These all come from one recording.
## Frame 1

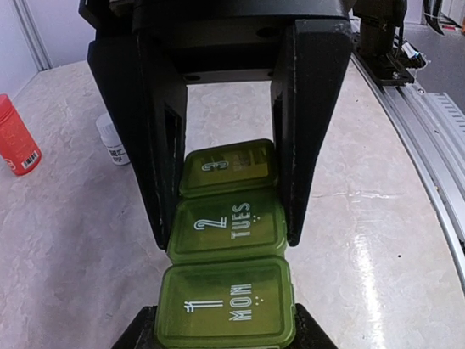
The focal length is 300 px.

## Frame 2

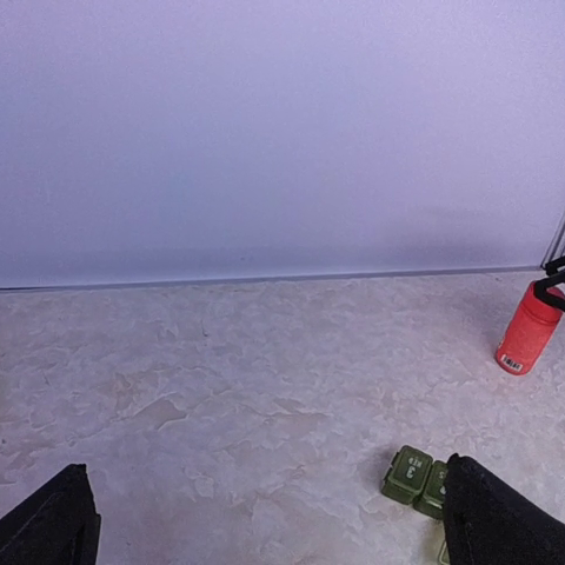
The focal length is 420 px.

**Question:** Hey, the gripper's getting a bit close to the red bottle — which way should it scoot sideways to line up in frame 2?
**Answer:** right

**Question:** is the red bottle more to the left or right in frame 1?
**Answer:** left

